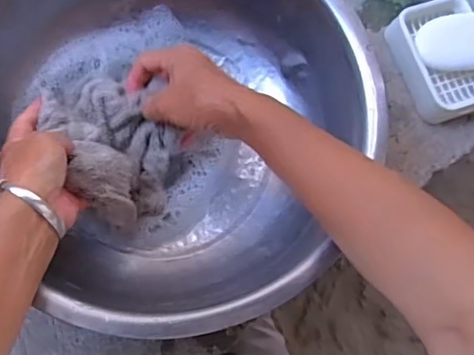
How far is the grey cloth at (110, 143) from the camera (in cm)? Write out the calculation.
Opposite edges: (110, 77), (111, 226)
Real size: about 13.3 cm
Apparent size = sqrt((111 - 110)^2 + (226 - 77)^2) = 149 px
Focal length: about 530 px
Distance from the camera = focal length * real size / apparent size = 530 * 13.3 / 149 = 47.3 cm
